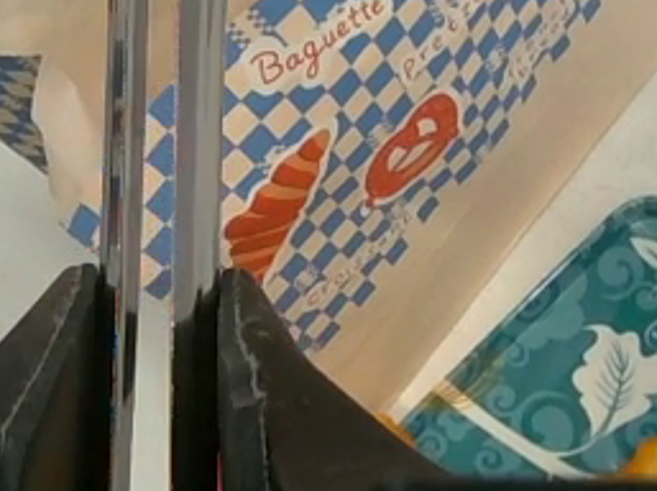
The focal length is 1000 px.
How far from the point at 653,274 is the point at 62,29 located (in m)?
0.32

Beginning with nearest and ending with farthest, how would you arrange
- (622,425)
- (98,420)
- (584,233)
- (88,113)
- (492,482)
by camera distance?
1. (492,482)
2. (98,420)
3. (88,113)
4. (622,425)
5. (584,233)

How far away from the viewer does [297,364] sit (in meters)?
0.11

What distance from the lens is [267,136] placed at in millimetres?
340

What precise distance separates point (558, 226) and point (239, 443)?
477 millimetres

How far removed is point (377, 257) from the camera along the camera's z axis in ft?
1.45

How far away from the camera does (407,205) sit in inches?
17.15

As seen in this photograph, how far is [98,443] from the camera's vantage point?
12.2 centimetres

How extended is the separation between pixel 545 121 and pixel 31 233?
0.35m

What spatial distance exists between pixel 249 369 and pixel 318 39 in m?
0.24

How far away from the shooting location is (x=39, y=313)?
0.395 ft

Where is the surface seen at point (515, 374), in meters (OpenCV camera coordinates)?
(0.092, 0.064, 0.523)

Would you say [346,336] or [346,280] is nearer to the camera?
[346,280]

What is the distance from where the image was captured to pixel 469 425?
0.52 metres

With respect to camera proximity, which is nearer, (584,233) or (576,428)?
(576,428)

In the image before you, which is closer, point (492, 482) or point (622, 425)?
point (492, 482)

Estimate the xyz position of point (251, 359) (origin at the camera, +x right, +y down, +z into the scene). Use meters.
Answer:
(-0.008, 0.012, 0.105)

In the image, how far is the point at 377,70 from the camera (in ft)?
1.17

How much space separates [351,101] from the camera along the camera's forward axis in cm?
35.6

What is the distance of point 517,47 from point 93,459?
34.0 cm

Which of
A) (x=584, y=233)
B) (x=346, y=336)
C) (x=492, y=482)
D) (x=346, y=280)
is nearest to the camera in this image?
(x=492, y=482)

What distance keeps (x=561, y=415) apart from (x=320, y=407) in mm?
435

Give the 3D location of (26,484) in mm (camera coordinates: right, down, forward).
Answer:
(-23, 18, 76)
